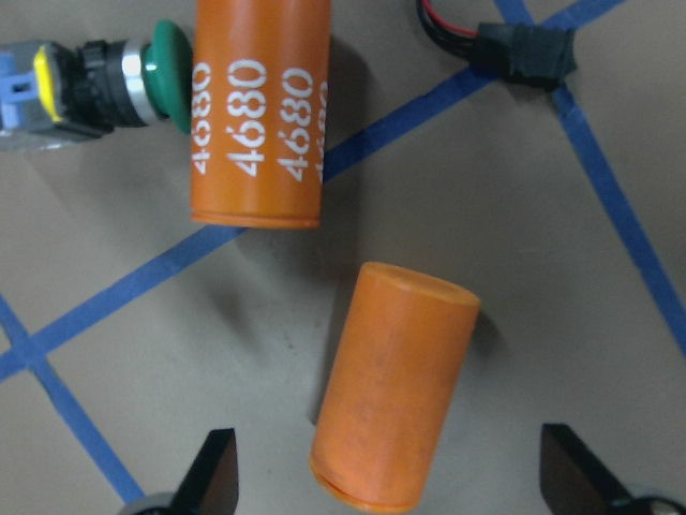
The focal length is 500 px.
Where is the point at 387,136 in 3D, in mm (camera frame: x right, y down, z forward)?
(17, -49, 200)

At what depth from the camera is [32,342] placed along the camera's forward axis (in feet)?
0.682

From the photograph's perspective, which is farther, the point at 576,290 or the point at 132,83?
the point at 576,290

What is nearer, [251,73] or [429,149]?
[251,73]

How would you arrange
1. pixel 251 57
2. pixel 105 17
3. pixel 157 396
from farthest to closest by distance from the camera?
pixel 157 396 > pixel 105 17 > pixel 251 57

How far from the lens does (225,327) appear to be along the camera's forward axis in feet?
0.686

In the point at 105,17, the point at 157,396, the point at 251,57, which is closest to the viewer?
the point at 251,57

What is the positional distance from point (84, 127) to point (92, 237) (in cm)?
4.9

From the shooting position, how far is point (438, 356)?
0.578 feet

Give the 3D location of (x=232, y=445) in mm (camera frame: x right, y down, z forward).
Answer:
(-32, 52, 139)

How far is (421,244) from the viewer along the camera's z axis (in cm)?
20.6

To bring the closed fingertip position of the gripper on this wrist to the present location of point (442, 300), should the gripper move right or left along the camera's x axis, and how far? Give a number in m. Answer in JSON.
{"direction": "right", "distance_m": 0.021}

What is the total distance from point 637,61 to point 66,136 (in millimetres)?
221

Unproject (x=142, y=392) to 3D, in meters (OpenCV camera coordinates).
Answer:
(-0.087, 0.056, 0.212)

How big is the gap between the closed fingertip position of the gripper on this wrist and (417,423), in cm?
2.2

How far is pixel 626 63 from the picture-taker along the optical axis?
19.9cm

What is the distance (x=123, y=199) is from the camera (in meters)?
0.201

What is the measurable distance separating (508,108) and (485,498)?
6.66 inches

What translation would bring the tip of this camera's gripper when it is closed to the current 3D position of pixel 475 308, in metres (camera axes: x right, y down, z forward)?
(0.034, -0.040, 0.020)

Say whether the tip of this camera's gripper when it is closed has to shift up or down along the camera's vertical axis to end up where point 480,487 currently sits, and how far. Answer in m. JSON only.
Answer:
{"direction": "down", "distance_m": 0.044}

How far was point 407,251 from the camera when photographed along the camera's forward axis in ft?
0.678

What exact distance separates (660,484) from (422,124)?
19.3 cm

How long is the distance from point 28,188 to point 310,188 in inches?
4.73

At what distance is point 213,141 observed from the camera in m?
0.156

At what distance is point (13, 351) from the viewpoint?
20.8cm
